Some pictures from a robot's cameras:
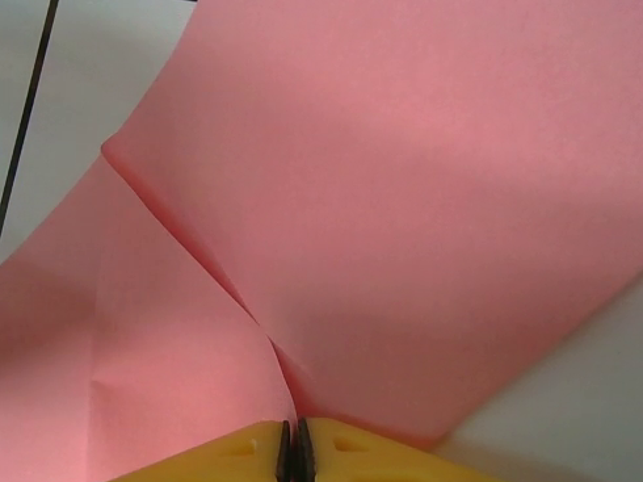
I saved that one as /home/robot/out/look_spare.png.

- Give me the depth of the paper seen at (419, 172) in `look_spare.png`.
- 0.088 m
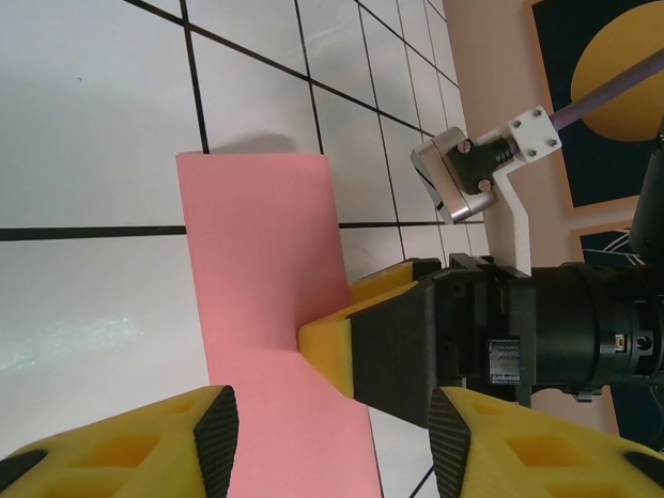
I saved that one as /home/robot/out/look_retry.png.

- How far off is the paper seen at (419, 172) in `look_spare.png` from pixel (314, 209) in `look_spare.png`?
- 0.020 m
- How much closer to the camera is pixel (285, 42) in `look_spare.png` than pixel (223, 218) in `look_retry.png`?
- 0.096 m
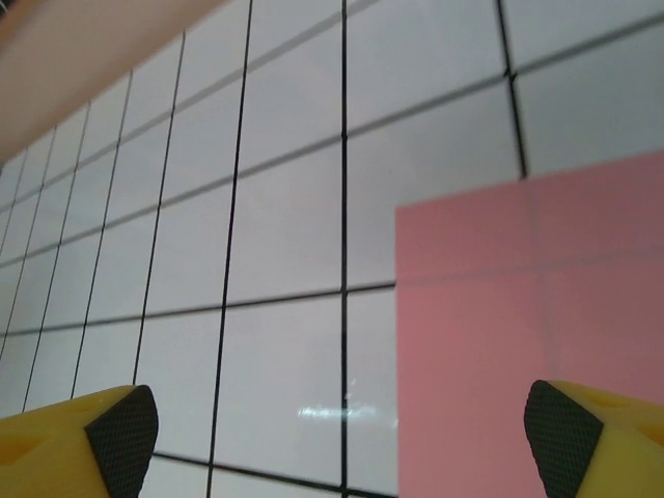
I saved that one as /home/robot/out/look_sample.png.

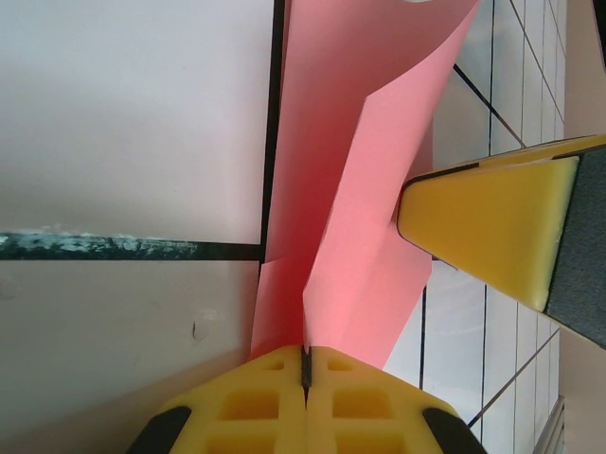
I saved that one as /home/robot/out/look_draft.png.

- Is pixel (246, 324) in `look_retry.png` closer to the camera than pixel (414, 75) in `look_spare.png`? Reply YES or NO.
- NO
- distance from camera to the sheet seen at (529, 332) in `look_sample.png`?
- 0.172 m
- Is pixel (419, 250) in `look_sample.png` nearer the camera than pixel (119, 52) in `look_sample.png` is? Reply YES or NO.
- YES
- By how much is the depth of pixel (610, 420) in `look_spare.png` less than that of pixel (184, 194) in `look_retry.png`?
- 0.111 m
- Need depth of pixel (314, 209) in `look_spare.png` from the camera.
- 0.096 m
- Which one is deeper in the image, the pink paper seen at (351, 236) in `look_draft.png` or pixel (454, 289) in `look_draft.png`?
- pixel (454, 289) in `look_draft.png`
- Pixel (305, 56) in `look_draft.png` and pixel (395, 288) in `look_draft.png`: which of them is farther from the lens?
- pixel (395, 288) in `look_draft.png`
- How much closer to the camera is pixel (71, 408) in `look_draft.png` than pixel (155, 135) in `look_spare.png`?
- 0.055 m
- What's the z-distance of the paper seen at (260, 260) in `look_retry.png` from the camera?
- 0.209 m
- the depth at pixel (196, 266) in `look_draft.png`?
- 0.079 m
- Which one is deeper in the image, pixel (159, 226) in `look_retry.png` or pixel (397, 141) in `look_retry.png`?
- pixel (397, 141) in `look_retry.png`
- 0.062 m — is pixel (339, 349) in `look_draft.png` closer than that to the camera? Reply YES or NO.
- NO
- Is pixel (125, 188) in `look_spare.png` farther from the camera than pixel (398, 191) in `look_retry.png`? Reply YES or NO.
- NO
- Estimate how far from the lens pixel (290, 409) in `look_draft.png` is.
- 0.064 m
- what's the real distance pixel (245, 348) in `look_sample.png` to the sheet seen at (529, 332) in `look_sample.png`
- 0.169 m
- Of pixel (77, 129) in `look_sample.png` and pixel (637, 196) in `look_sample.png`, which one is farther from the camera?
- pixel (77, 129) in `look_sample.png`
